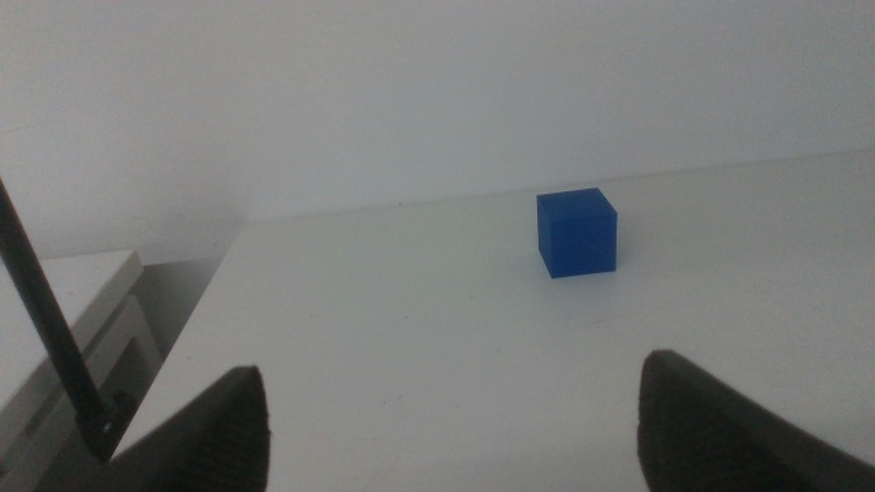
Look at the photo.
the blue cube left/right of gripper: right
fingertip distance (the thin dark rod) (cm): 42.3
fingertip plane to the blue cube (cm): 34.7
